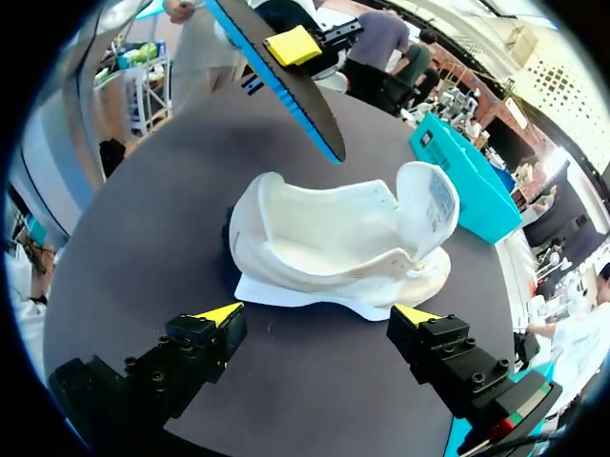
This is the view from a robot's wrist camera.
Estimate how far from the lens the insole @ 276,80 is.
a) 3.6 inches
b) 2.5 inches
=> b
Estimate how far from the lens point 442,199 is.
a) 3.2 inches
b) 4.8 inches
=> b
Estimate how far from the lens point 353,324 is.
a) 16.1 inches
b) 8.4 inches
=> b
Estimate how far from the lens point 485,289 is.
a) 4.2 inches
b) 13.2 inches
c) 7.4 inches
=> b
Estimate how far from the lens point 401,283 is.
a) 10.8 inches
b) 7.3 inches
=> b
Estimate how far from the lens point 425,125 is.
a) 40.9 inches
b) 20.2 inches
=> b
